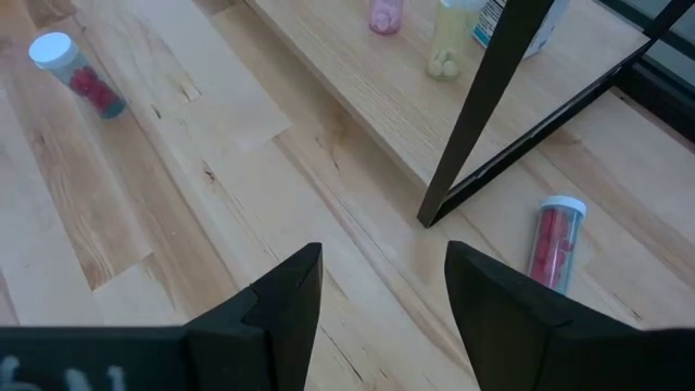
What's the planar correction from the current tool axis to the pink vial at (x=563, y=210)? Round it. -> right by 12 cm and down by 3 cm
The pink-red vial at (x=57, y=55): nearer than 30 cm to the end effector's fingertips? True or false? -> true
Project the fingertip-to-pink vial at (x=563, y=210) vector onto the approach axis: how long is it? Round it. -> 11 cm
